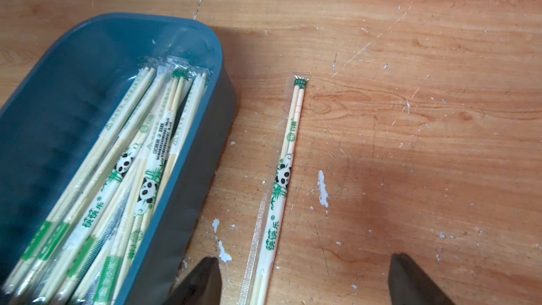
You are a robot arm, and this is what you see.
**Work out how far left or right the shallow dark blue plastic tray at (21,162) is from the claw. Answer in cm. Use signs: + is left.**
23.6

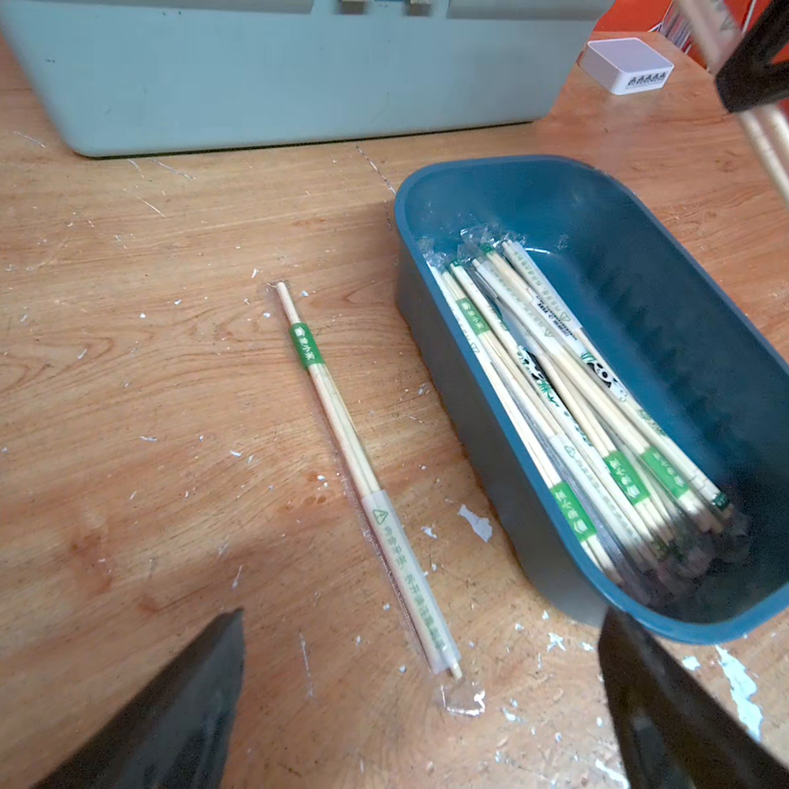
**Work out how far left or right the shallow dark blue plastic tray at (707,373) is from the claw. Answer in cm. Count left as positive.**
-16.9

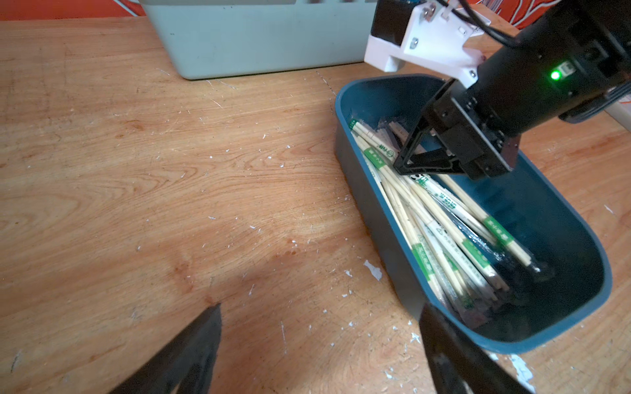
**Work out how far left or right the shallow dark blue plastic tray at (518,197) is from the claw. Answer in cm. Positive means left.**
-20.1

